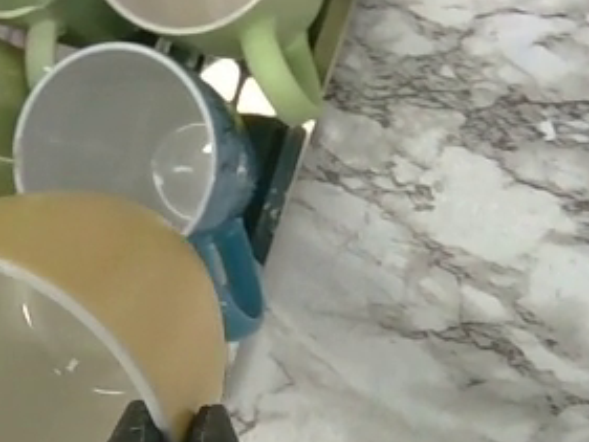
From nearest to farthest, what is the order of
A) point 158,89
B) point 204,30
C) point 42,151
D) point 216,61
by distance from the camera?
point 204,30 → point 42,151 → point 158,89 → point 216,61

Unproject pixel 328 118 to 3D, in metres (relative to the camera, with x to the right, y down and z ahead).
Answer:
(0.015, -0.046, 0.387)

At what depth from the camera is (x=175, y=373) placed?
0.136 m

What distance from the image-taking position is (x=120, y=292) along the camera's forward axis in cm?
13.5

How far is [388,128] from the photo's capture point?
14.95 inches

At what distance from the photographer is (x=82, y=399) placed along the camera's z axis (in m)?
0.199

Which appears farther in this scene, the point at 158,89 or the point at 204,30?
the point at 158,89

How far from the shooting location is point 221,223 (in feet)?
1.083

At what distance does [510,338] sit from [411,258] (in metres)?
0.055

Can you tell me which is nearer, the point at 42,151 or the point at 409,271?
the point at 42,151

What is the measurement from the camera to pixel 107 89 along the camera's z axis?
1.070ft

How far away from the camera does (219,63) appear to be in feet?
1.300

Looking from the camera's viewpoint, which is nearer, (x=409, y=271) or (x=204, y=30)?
(x=204, y=30)

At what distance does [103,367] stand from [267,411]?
0.666 feet

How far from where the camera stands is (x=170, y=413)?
127 millimetres

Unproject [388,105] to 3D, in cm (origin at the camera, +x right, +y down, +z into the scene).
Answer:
(4.1, -5.1, 38.0)

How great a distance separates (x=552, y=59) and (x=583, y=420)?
6.03 inches

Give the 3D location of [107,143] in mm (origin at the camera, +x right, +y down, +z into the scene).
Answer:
(-81, -33, 356)

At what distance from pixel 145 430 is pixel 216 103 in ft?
0.639

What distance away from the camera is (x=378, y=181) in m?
0.380

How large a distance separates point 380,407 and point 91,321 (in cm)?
27.5

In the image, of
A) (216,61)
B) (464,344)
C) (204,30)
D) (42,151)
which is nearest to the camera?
(204,30)

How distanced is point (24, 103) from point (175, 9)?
0.072 metres
